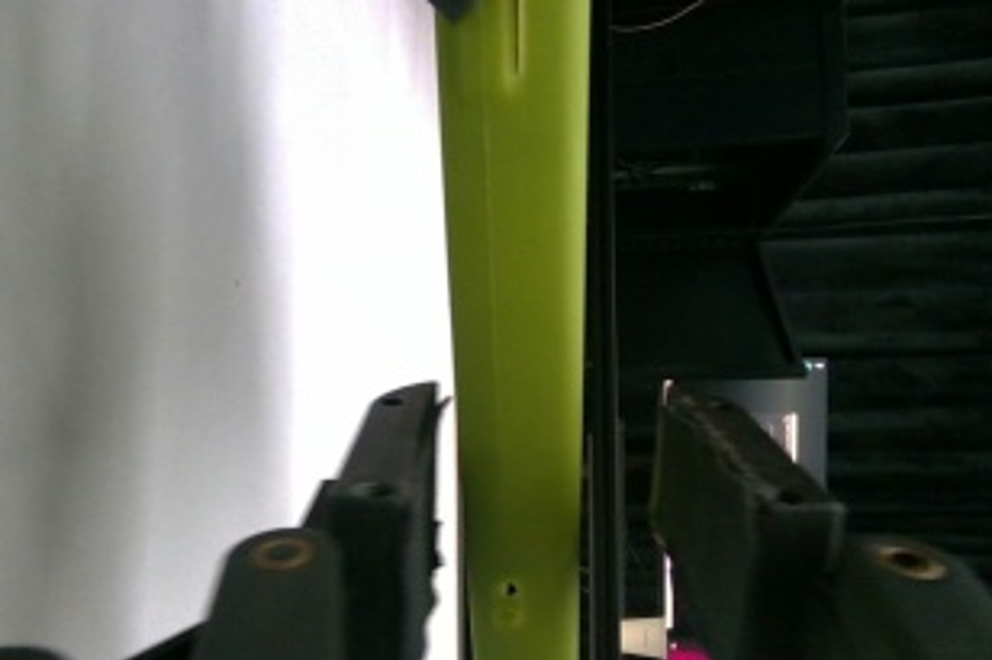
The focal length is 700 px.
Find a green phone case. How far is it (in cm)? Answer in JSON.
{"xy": [516, 46], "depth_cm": 7.8}
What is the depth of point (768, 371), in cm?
124.4
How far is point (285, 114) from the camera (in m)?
0.215
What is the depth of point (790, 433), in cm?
128.2
